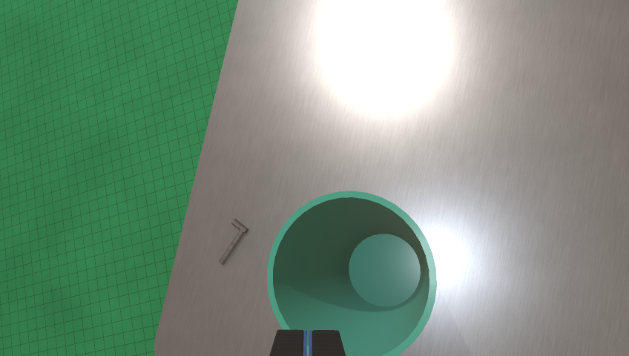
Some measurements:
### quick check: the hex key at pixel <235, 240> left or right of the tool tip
left

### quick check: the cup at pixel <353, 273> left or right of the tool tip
right

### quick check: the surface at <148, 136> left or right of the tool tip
left

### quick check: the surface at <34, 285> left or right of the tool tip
left

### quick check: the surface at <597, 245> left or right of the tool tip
right

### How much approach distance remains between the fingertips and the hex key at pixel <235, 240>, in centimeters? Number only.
17.4

